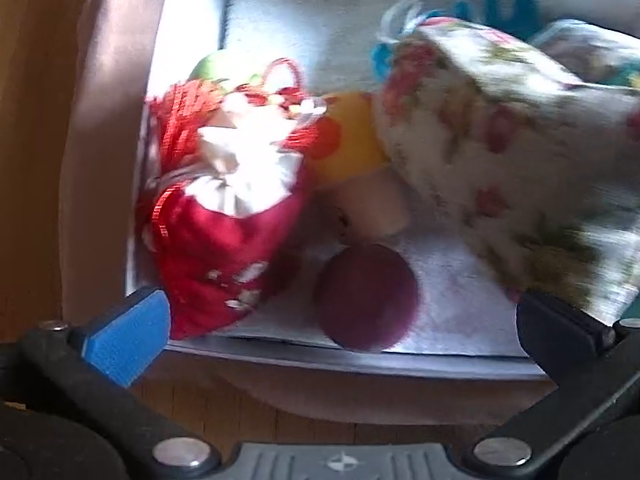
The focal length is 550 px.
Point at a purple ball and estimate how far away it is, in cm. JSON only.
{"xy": [367, 297], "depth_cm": 21.8}
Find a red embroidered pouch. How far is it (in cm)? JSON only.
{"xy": [226, 238], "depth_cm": 19.4}
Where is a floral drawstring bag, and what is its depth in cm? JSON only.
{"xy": [527, 157], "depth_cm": 14.7}
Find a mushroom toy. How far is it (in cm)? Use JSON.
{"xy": [358, 157], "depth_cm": 22.9}
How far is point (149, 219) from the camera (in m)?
0.20
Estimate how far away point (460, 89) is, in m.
0.17
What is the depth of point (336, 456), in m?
0.06
